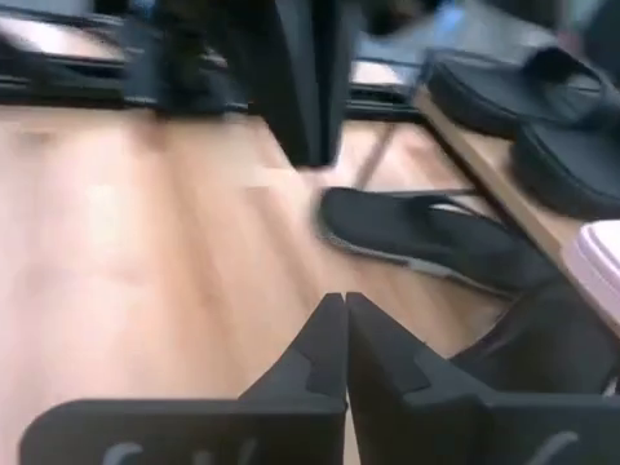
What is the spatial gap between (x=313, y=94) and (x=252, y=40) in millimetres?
24

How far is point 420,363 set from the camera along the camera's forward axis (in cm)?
6.8

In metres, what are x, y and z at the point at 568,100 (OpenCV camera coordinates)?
(0.217, -0.111, 0.351)

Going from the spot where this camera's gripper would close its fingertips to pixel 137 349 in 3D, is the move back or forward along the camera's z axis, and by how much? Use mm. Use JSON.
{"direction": "forward", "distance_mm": 171}

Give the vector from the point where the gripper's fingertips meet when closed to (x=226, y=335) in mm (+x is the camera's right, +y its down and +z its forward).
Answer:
(-71, 57, 199)

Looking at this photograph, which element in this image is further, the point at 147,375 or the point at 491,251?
the point at 491,251

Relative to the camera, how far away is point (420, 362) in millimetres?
69

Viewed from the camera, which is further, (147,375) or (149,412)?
(147,375)

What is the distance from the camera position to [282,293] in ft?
1.149

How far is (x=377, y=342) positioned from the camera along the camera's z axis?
0.250 ft

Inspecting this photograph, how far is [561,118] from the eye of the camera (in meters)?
0.329

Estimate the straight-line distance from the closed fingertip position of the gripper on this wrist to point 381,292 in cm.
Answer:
28.7

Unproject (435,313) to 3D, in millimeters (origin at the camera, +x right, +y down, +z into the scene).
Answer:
(118, 76, 393)

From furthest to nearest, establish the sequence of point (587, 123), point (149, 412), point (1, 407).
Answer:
point (587, 123) → point (1, 407) → point (149, 412)

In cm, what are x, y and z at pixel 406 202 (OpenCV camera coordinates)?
(10.1, -3.2, 44.2)

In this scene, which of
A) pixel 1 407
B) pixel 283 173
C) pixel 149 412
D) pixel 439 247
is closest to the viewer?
pixel 149 412

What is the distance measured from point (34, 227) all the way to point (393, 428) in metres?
0.338

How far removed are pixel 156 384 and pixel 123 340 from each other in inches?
1.54

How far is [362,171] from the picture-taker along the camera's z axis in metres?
0.512

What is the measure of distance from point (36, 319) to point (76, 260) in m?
0.053

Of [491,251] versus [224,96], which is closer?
[491,251]

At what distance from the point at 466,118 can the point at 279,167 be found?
214mm

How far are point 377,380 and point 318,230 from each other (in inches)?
13.60

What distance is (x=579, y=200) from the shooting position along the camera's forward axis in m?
0.276

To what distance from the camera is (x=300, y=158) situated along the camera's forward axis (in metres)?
0.135

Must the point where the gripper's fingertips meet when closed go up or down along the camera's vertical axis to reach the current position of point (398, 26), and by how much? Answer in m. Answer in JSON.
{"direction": "up", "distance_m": 0.112}

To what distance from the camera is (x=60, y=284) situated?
29.3 cm
